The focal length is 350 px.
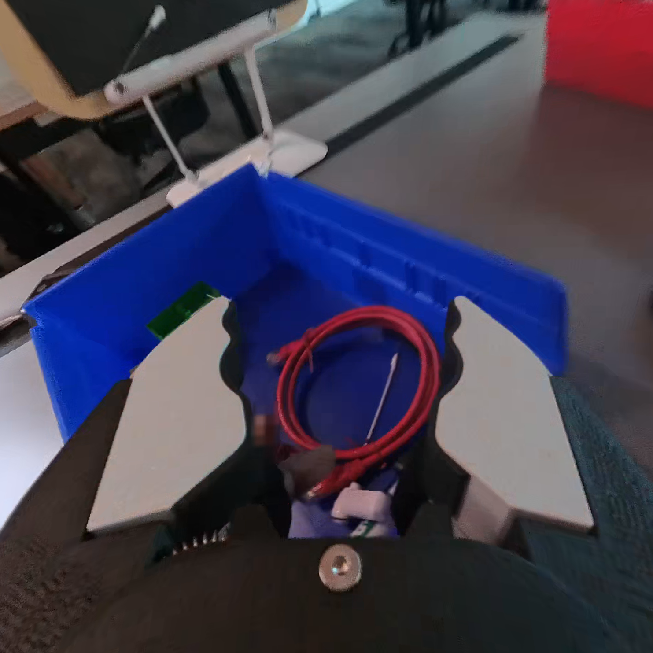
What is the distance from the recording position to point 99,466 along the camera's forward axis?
70mm

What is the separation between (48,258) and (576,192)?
27.07 inches

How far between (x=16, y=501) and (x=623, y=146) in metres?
0.649

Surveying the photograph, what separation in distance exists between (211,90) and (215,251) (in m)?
4.016

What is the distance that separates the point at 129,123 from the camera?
1579 mm

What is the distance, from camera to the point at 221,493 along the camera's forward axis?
0.224ft

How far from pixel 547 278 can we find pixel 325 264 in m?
0.199

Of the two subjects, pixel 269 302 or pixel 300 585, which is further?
pixel 269 302

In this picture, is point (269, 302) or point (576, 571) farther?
point (269, 302)

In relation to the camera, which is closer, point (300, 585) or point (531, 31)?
point (300, 585)

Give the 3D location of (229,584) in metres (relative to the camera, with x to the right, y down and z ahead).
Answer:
(-0.013, 0.035, 0.049)

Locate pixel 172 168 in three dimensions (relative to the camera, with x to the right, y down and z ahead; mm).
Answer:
(-870, -902, 2058)

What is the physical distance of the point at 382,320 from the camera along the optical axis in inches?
10.61

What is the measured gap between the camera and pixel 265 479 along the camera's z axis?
22.1 centimetres

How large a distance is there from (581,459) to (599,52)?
0.549 m

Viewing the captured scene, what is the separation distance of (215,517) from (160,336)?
0.267 m

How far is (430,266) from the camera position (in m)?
0.215

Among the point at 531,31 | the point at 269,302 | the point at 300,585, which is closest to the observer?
the point at 300,585

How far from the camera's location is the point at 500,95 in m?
0.497

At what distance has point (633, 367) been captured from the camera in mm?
223

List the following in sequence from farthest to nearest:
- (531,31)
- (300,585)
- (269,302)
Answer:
1. (531,31)
2. (269,302)
3. (300,585)

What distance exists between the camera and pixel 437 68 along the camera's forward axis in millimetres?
612

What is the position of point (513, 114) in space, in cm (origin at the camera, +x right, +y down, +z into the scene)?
(24.8, -28.1, 45.4)
